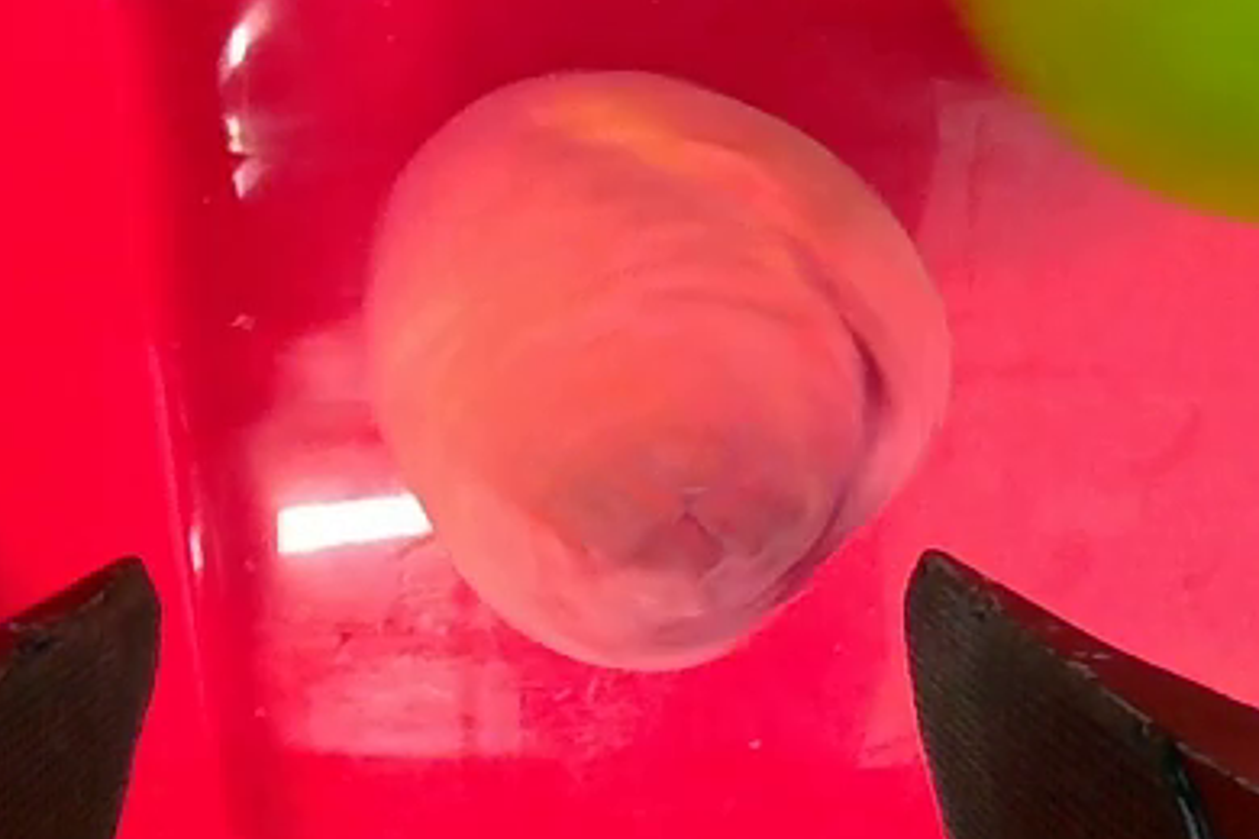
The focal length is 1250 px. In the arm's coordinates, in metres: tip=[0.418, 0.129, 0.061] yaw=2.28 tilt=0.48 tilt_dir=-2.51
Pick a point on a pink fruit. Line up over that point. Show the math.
Pink fruit: pixel (644, 408)
Spot straight below the gripper: (507, 425)
Error right in the picture ~ 0.014 m
Error up in the picture ~ 0.022 m
Picture right, in the arm's axes = (cos(yaw), sin(yaw)) = (cos(2.28), sin(2.28)) = (-0.651, 0.759)
Picture up, in the arm's axes = (-sin(yaw), cos(yaw)) = (-0.759, -0.651)
Move = error right * picture right + error up * picture up = 0.014 * (-0.651, 0.759) + 0.022 * (-0.759, -0.651) = (-0.026, -0.004) m
New position = tip + move = (0.418, 0.129) + (-0.026, -0.004) = (0.392, 0.125) m
Distance to move = sqrt((-0.026)**2 + (-0.004)**2) = 0.026 m
Already lined up (within 0.02 m)? 0.026 >= 0.02, so no
